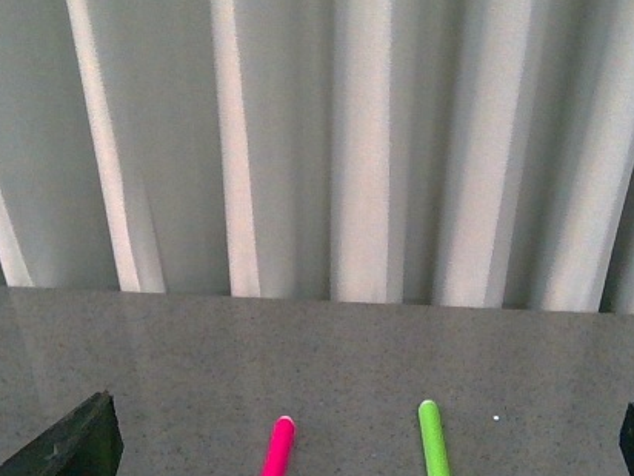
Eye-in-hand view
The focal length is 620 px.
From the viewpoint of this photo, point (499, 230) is 601 mm away.
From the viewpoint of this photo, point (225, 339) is 588 mm away.
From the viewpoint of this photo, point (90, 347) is 575 mm away.
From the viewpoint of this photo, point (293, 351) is 570 mm away.
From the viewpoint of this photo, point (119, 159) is 583 mm away.
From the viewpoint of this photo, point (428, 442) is 444 mm away.
